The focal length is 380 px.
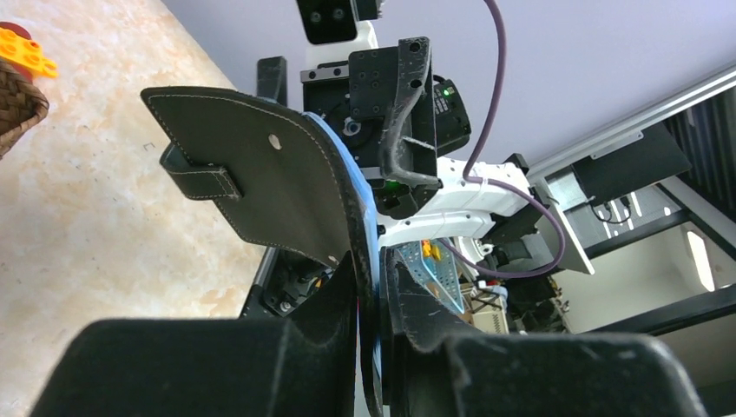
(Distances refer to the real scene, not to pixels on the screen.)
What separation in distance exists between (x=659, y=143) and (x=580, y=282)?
470.4cm

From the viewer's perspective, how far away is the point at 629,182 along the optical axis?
2.818 ft

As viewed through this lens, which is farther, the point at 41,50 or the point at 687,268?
the point at 687,268

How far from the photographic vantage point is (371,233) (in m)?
0.115

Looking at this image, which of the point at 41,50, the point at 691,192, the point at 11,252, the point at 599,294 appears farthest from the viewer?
the point at 599,294

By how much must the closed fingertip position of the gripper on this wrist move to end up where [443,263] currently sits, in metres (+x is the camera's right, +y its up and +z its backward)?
(0.184, -0.128, -0.855)

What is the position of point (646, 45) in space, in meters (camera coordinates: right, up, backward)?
(0.490, 0.293, -0.668)

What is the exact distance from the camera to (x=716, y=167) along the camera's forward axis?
11.368 ft

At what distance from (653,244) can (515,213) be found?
16.349 ft

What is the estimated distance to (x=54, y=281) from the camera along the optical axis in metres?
0.291

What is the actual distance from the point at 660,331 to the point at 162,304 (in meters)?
4.541

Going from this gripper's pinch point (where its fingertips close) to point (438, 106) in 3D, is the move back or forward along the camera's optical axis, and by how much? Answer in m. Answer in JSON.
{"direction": "forward", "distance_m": 0.186}

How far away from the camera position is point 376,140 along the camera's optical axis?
0.275 m

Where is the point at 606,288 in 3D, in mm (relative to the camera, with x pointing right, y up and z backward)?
(2815, -973, -4509)

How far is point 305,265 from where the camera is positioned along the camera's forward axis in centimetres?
53.5

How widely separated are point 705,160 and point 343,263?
15.487 feet

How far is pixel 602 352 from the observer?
3.4 cm

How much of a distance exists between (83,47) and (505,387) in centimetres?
54.7

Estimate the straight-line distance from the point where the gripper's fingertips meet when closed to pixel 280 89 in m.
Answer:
0.179

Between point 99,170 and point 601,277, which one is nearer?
point 99,170

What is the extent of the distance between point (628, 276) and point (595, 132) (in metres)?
4.522

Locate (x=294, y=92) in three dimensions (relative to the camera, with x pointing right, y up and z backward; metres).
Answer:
(-0.151, 0.220, -0.710)

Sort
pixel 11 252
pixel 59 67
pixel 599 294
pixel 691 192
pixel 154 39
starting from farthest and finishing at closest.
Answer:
1. pixel 599 294
2. pixel 691 192
3. pixel 154 39
4. pixel 59 67
5. pixel 11 252

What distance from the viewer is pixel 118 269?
339mm

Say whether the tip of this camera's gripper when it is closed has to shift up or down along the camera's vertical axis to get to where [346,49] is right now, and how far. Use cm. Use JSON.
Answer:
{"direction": "up", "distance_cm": 14.3}

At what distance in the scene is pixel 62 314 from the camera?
286mm

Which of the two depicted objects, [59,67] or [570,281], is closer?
[59,67]
